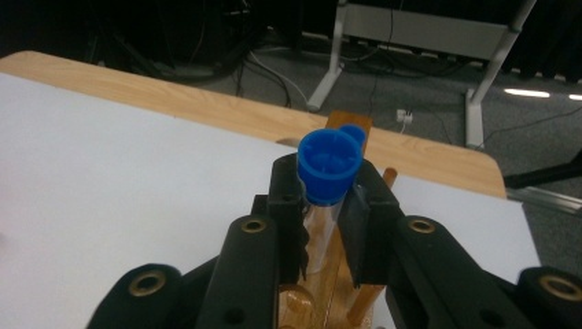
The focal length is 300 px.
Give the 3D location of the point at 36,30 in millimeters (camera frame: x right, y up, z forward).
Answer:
(-1009, 529, 1178)

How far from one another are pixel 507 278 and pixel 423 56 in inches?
77.77

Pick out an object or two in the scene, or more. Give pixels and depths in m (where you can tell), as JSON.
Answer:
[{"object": "wooden rack", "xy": [323, 288], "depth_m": 0.146}, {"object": "clear tube", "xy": [323, 220]}]

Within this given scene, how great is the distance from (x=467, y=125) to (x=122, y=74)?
142.6 cm

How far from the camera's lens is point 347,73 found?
1742mm

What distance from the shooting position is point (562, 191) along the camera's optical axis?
1.171 metres

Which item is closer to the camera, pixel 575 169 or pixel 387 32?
pixel 575 169

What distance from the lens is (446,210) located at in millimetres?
289

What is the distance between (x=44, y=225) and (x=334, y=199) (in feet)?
0.975

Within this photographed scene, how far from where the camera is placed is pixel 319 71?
1.766 metres

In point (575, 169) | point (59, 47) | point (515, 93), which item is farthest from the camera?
point (515, 93)

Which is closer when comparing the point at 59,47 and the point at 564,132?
the point at 59,47

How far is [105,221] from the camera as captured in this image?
0.884 ft

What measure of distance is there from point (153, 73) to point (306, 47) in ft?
3.301

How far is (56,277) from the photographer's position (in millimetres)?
232

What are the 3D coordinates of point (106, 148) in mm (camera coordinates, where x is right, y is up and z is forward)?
(-209, 17, 337)

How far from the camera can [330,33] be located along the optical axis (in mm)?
2018

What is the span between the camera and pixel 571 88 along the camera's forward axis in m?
1.687
